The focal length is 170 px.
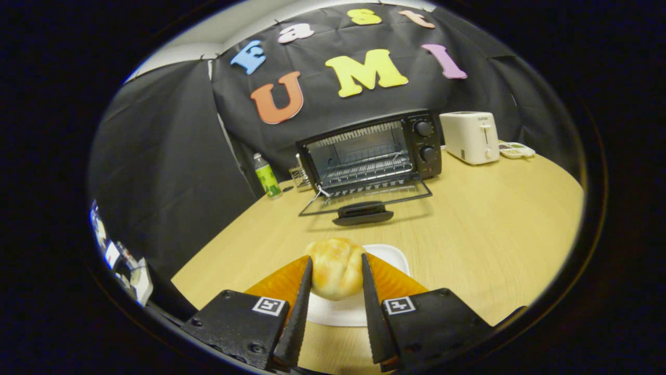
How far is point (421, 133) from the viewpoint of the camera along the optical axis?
0.989ft

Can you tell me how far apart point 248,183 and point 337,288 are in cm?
96.0

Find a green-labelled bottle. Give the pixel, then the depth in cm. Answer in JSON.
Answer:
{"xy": [267, 177], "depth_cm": 56.8}

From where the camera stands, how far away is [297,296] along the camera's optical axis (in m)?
0.076

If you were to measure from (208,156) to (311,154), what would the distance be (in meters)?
0.667

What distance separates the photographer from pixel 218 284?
8.28 inches

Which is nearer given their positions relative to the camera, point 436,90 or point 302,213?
point 302,213

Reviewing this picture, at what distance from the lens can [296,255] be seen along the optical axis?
0.268m

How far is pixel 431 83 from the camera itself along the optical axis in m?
0.530

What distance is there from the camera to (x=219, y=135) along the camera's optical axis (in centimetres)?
71.9

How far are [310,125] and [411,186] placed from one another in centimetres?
56.8

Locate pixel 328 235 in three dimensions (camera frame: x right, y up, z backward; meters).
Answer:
(-0.017, -0.097, -0.303)

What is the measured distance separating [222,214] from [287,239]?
63.2cm

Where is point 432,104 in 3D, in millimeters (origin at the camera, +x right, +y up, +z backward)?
(432, 447, -577)

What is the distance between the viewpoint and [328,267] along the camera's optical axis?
0.384ft

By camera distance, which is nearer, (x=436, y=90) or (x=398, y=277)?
(x=398, y=277)

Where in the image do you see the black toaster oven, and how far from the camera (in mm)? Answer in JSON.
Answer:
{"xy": [372, 151], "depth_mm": 583}

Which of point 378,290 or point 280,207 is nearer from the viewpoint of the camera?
point 378,290

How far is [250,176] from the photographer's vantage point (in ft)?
2.932

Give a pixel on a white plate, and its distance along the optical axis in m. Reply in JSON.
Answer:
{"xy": [387, 255], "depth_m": 0.212}

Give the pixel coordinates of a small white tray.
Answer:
[516, 150]

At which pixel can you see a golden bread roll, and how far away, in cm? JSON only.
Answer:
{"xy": [335, 268], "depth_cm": 11.6}

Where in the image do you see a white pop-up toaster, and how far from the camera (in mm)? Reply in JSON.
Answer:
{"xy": [471, 136], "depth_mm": 304}
